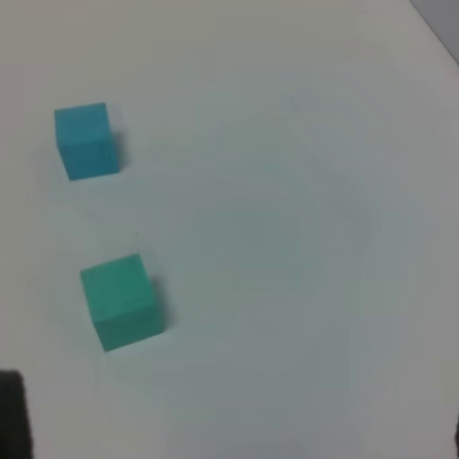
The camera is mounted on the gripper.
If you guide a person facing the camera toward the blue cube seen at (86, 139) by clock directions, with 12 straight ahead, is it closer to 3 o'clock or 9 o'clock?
3 o'clock
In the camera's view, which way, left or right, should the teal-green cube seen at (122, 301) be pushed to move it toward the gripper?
Right
